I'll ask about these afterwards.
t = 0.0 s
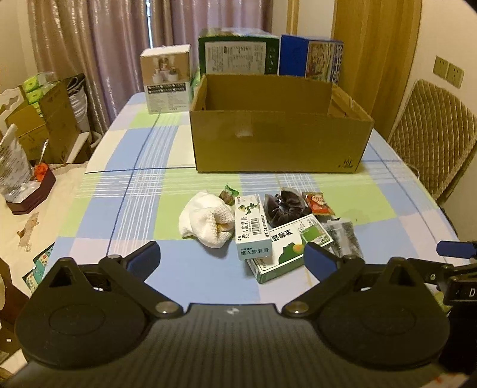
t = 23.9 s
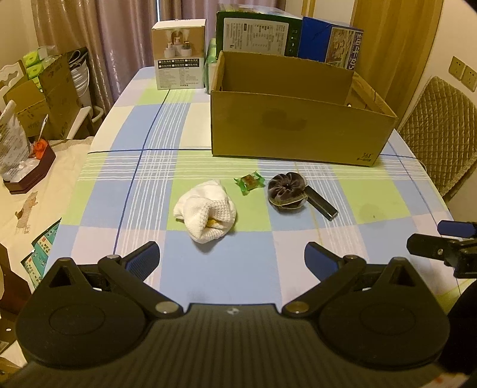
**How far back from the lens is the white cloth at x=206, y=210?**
approx. 26.1 cm

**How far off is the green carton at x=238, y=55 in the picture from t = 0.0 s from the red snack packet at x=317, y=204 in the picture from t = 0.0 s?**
approx. 40.6 cm

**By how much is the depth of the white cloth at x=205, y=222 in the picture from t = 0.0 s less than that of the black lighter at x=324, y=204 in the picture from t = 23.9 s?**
5.0 cm

